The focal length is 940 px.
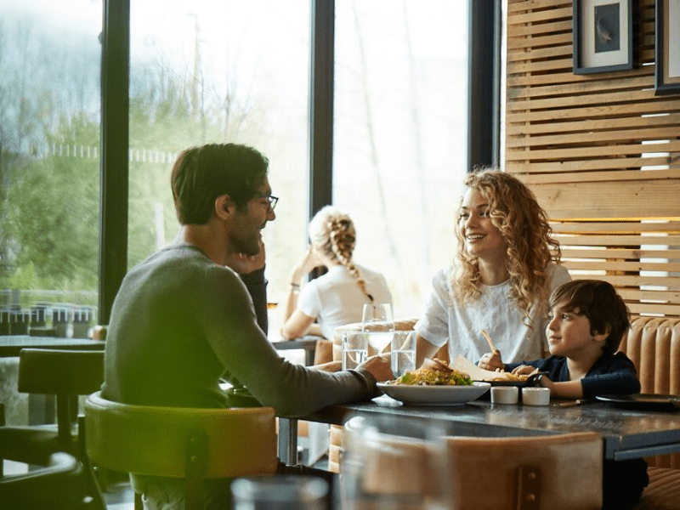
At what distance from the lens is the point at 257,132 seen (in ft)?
17.6

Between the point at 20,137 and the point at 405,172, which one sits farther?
the point at 405,172

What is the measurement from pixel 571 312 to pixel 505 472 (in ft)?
3.90

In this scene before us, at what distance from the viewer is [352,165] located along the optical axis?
5848 millimetres

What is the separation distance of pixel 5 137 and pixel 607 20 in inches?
129

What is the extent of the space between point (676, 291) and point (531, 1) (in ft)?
6.39

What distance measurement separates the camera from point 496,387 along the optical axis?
241 cm

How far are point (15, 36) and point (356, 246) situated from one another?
2.40m

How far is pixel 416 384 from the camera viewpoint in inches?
90.9

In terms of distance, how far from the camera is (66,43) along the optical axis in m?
4.53

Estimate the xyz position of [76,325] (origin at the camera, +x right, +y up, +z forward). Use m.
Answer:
(-1.28, -0.34, 4.58)

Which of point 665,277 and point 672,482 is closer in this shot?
point 672,482

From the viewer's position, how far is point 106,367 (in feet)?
7.16

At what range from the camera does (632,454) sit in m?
1.87

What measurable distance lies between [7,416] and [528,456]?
340 centimetres

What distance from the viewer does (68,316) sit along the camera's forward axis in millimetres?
4555

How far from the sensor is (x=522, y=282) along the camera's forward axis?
3.20 m

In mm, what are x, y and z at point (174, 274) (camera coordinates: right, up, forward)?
(-368, -43, 2104)

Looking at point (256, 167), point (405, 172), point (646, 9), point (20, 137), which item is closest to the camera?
point (256, 167)

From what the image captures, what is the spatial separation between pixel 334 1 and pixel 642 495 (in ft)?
12.9

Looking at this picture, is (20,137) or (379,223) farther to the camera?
(379,223)

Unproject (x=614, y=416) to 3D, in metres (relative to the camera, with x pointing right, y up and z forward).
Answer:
(0.63, -0.37, 2.17)

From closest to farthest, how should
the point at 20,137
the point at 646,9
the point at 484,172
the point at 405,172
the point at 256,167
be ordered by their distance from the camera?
the point at 256,167 < the point at 484,172 < the point at 20,137 < the point at 646,9 < the point at 405,172
